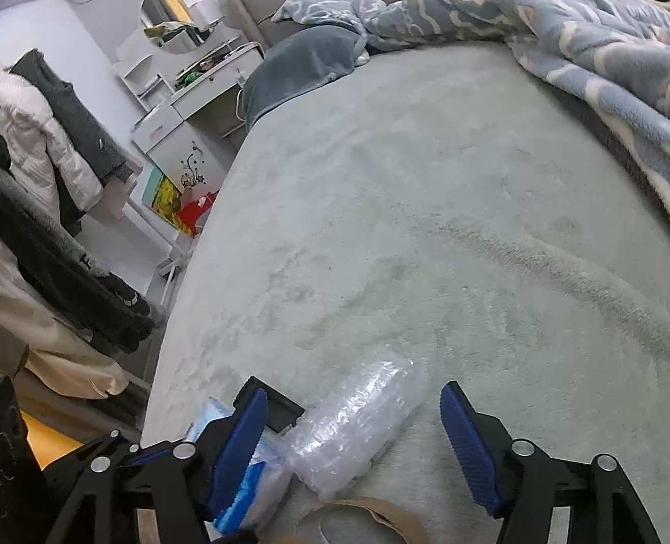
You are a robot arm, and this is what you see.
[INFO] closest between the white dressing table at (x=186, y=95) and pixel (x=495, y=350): Pixel (x=495, y=350).
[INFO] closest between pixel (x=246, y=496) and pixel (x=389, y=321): Pixel (x=246, y=496).
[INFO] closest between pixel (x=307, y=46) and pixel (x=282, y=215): Pixel (x=282, y=215).
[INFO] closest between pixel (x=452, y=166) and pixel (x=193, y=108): Pixel (x=452, y=166).
